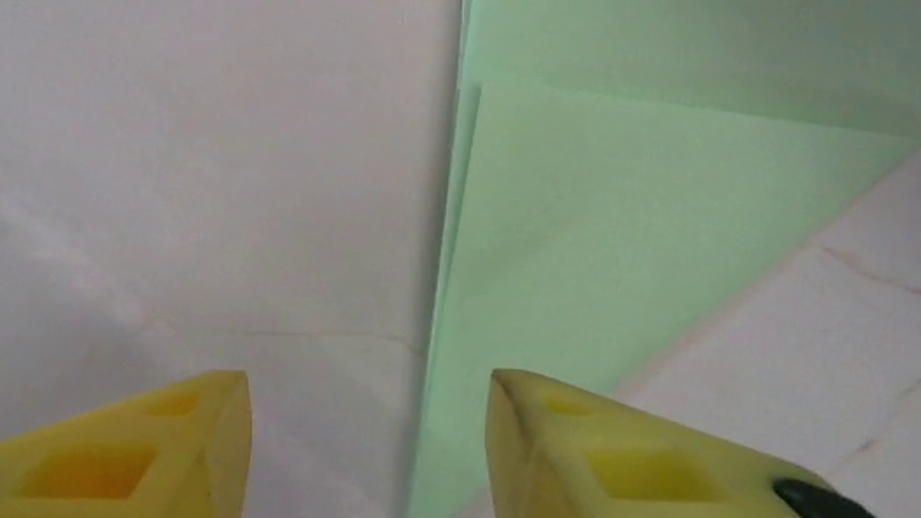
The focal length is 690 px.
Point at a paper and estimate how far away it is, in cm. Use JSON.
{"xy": [692, 55], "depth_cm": 13.6}
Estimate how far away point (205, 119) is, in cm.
13.5
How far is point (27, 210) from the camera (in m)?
0.14
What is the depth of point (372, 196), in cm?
13.7
